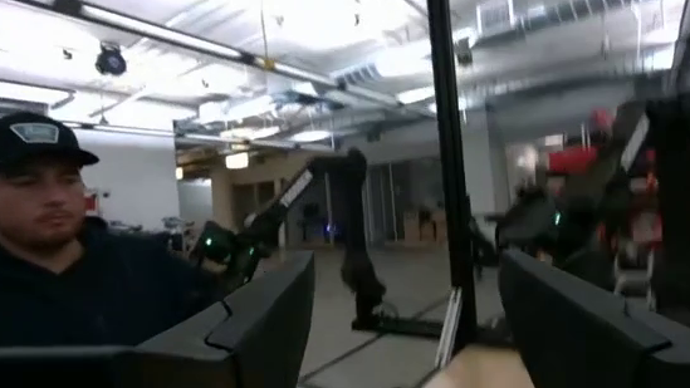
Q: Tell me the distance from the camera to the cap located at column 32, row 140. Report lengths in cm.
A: 56 cm
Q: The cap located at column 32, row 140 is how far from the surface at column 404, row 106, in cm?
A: 463 cm
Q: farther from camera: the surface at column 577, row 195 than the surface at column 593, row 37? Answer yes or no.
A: no
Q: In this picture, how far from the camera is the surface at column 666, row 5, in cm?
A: 345 cm
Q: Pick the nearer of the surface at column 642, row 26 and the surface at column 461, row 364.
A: the surface at column 461, row 364
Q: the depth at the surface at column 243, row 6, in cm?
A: 328 cm
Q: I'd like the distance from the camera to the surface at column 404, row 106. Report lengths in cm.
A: 493 cm
